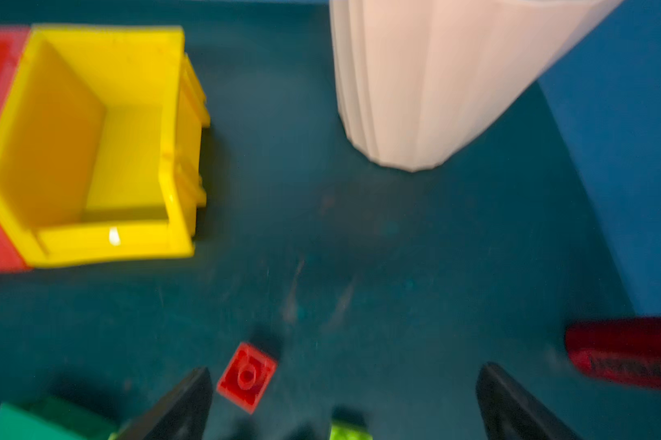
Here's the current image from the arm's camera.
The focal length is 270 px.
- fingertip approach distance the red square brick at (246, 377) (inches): 3
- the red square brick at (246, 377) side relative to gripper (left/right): left
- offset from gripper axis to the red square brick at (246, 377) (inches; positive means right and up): -3, -4
